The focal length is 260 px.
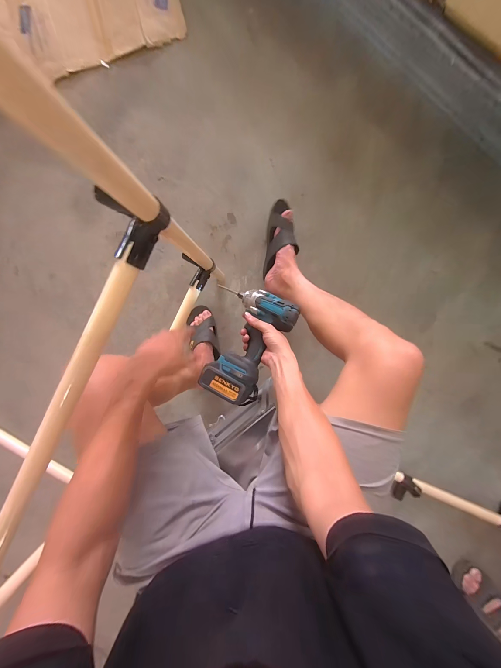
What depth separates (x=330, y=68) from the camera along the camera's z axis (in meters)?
0.817

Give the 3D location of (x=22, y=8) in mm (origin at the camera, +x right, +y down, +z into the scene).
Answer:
(-714, -1016, 828)

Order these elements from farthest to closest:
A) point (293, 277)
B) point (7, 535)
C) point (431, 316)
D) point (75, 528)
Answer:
point (431, 316), point (293, 277), point (7, 535), point (75, 528)

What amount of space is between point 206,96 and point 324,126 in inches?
15.64

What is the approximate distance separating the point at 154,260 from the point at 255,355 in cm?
53.2

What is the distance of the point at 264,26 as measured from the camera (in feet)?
2.689

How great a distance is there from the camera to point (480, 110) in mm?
653

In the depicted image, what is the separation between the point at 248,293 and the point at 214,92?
0.746 m

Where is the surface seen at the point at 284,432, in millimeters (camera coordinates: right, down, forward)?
(53, 152, 410)

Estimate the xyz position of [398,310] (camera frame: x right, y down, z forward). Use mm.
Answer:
(462, -74, 828)

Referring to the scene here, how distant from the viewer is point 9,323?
37.08 inches

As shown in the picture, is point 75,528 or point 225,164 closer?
point 75,528

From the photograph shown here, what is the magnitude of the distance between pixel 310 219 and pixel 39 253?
2.892 feet

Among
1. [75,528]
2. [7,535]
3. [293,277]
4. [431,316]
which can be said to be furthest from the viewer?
[431,316]

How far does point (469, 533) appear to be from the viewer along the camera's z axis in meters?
0.876

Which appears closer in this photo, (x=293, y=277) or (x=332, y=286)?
(x=293, y=277)

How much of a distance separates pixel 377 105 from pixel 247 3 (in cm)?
49.7

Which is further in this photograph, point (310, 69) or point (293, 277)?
point (310, 69)

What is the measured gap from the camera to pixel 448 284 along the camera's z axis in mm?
811

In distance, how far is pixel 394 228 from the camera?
0.814 meters

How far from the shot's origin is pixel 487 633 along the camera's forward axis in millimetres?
197

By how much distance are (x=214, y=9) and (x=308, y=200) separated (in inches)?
25.17

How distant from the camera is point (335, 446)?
0.378 metres
